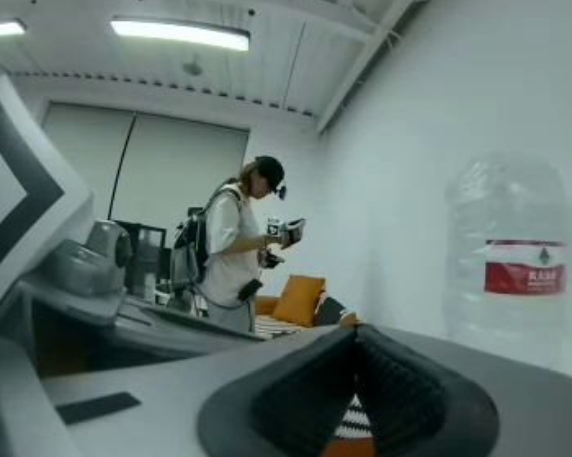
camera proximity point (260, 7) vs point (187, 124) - Point (260, 7).
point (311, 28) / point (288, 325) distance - 2.53 m.
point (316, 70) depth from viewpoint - 2.27 m.
